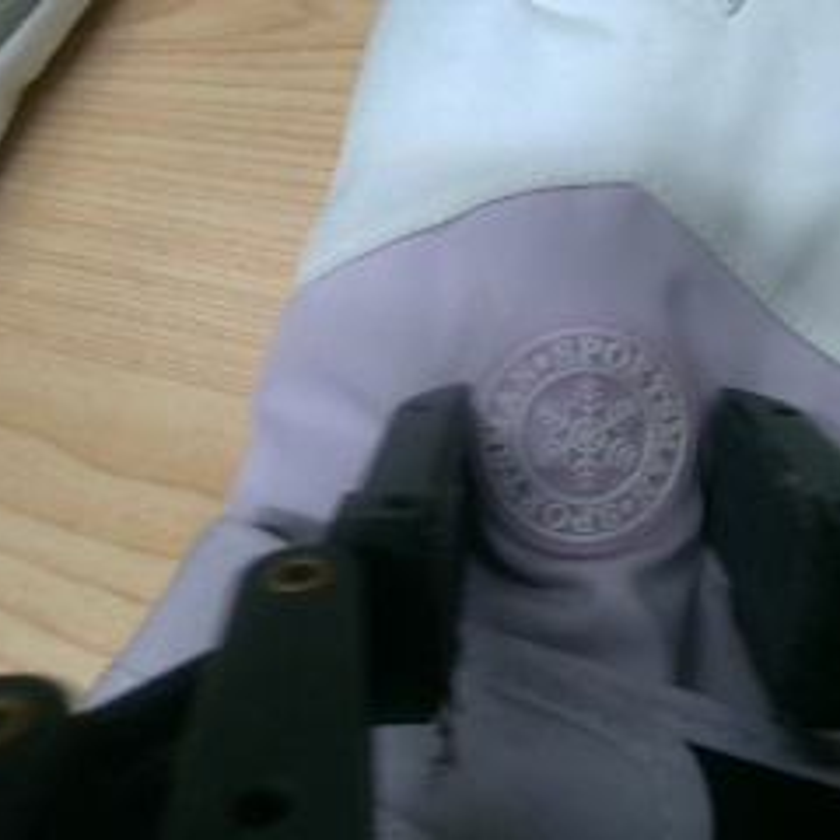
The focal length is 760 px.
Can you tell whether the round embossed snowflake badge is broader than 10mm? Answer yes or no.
Yes.
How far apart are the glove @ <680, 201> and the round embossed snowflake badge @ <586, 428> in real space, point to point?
Estimated: 30mm.
